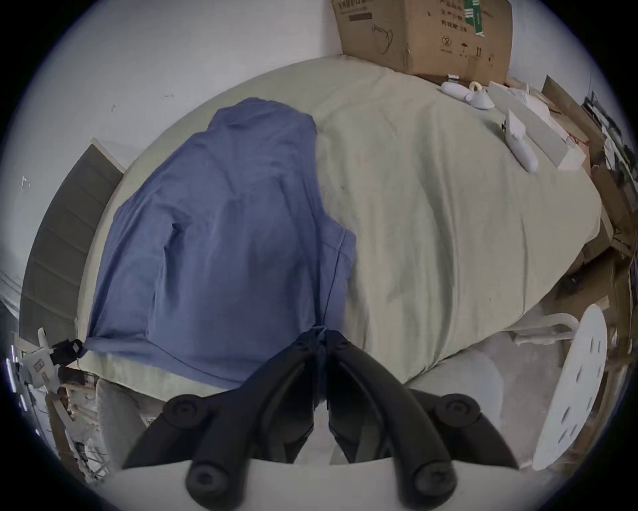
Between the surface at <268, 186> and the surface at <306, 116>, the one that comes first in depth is the surface at <268, 186>.
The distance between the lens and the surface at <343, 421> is 6.8 cm.
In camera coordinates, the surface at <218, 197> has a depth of 21.7 cm.
